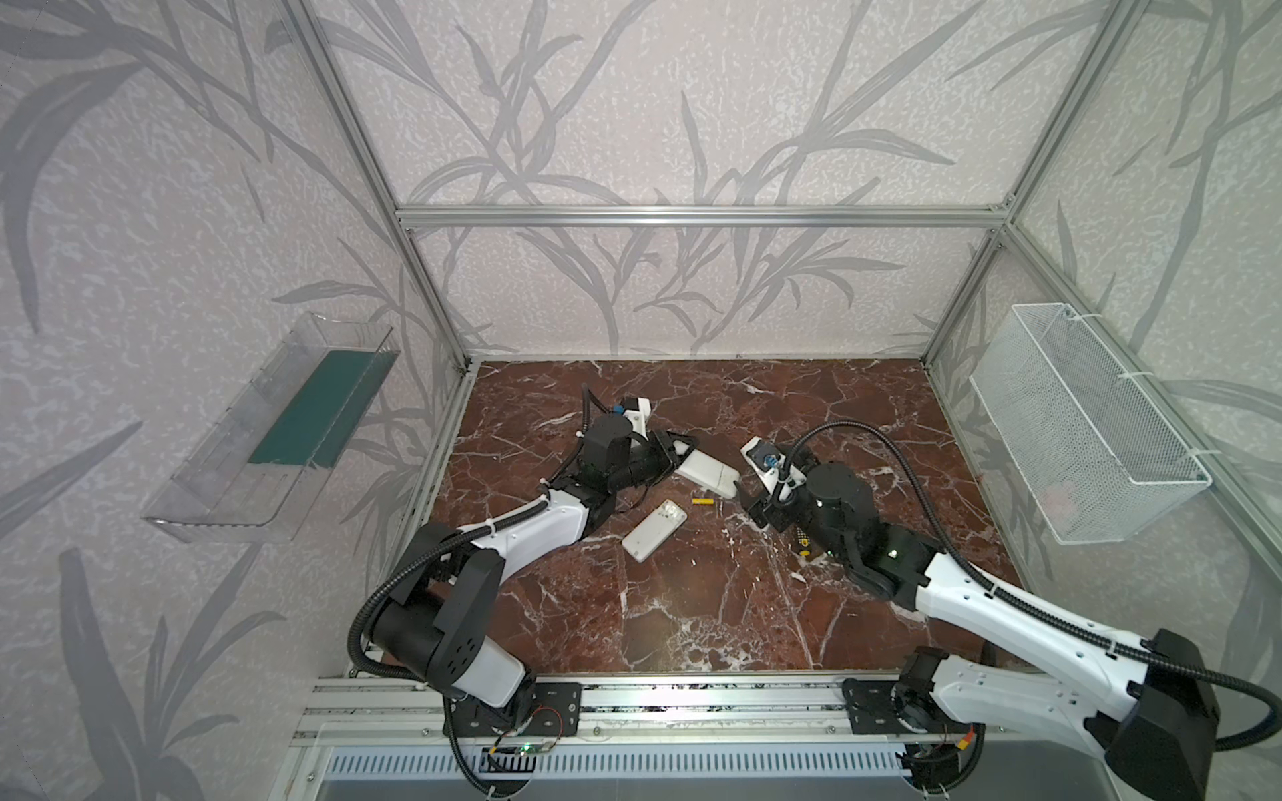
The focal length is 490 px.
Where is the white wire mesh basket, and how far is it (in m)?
(1102, 460), 0.638 m
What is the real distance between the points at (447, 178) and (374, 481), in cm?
59.5
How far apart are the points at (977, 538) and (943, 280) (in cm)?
57.2
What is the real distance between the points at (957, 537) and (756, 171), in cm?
79.9
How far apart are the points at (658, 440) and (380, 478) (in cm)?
59.2
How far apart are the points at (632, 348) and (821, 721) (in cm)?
88.0
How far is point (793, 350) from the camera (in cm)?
128.1
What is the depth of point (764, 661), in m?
0.805
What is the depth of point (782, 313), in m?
1.195
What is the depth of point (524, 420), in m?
1.131
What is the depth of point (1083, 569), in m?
0.826
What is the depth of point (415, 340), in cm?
108.8
